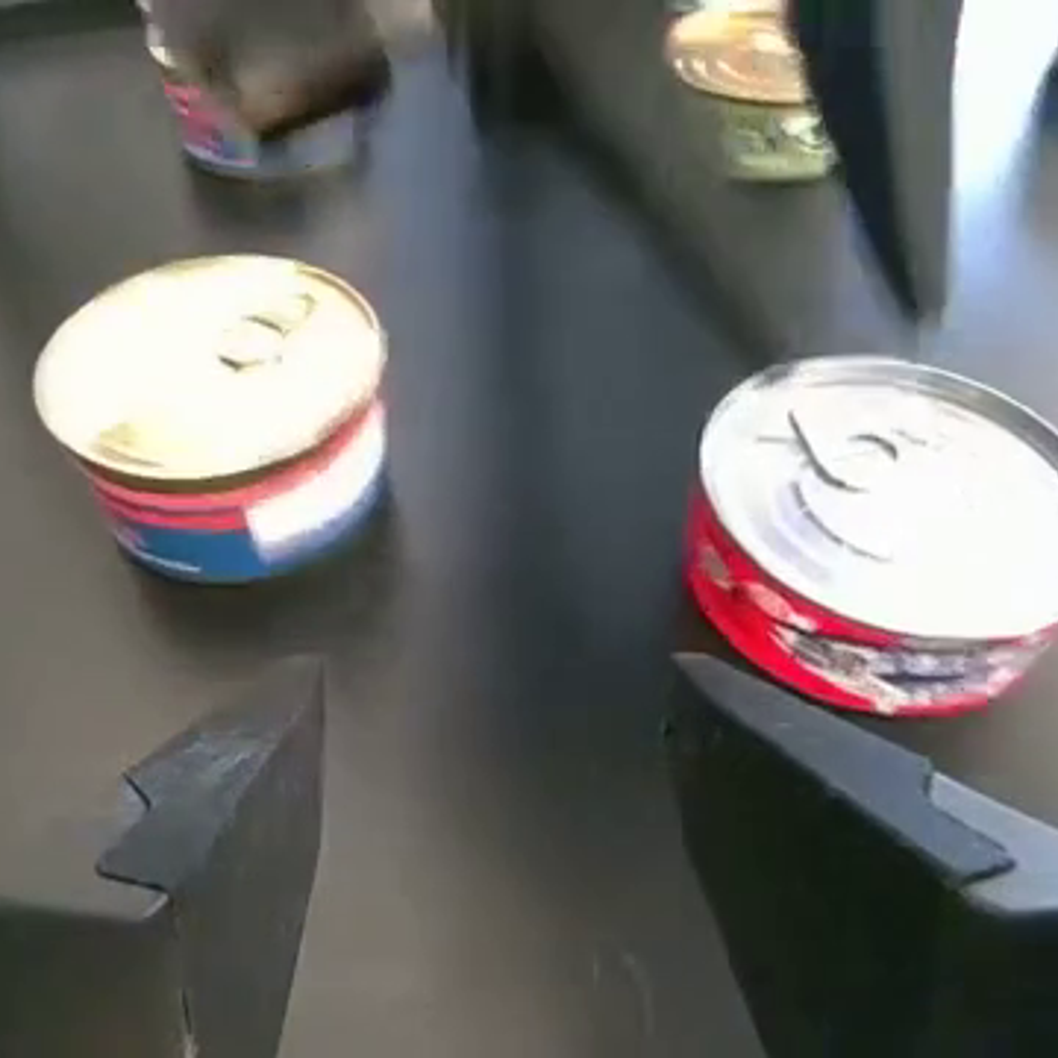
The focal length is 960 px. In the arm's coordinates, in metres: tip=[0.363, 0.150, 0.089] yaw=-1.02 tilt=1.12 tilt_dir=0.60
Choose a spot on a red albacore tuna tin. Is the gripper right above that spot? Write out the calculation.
Red albacore tuna tin: pixel (900, 527)
Where the gripper would land: (522, 985)
Offset right in the image ≈ 0.082 m
Offset up in the image ≈ 0.070 m
Image right, in the arm's axes = (cos(yaw), sin(yaw)) = (cos(-1.02), sin(-1.02)) = (0.523, -0.852)
Image up, in the arm's axes = (-sin(yaw), cos(yaw)) = (0.852, 0.523)
Move = offset right × image right + offset up × image up = 0.082 × (0.523, -0.852) + 0.070 × (0.852, 0.523) = (0.103, -0.033) m
Target = tip + move = (0.363, 0.150) + (0.103, -0.033) = (0.466, 0.117) m
Distance to move = √(0.103² + (-0.033)²) = 0.108 m
Lined up (within 0.02 m)? 0.108 ≥ 0.02, so no
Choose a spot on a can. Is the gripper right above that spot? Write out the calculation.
Can: pixel (207, 377)
Where the gripper would land: (522, 985)
Offset right in the image ≈ -0.068 m
Offset up in the image ≈ 0.132 m
Image right, in the arm's axes = (cos(yaw), sin(yaw)) = (cos(-1.02), sin(-1.02)) = (0.523, -0.852)
Image up, in the arm's axes = (-sin(yaw), cos(yaw)) = (0.852, 0.523)
Move = offset right × image right + offset up × image up = -0.068 × (0.523, -0.852) + 0.132 × (0.852, 0.523) = (0.077, 0.127) m
Target = tip + move = (0.363, 0.150) + (0.077, 0.127) = (0.440, 0.277) m
Distance to move = √(0.077² + 0.127²) = 0.149 m
Lined up (within 0.02 m)? 0.149 ≥ 0.02, so no
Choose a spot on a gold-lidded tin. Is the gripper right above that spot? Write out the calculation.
Gold-lidded tin: pixel (736, 60)
Where the gripper would land: (522, 985)
Offset right in the image ≈ 0.106 m
Offset up in the image ≈ 0.321 m
Image right, in the arm's axes = (cos(yaw), sin(yaw)) = (cos(-1.02), sin(-1.02)) = (0.523, -0.852)
Image up, in the arm's axes = (-sin(yaw), cos(yaw)) = (0.852, 0.523)
Move = offset right × image right + offset up × image up = 0.106 × (0.523, -0.852) + 0.321 × (0.852, 0.523) = (0.329, 0.078) m
Target = tip + move = (0.363, 0.150) + (0.329, 0.078) = (0.692, 0.228) m
Distance to move = √(0.329² + 0.078²) = 0.338 m
Lined up (within 0.02 m)? 0.338 ≥ 0.02, so no
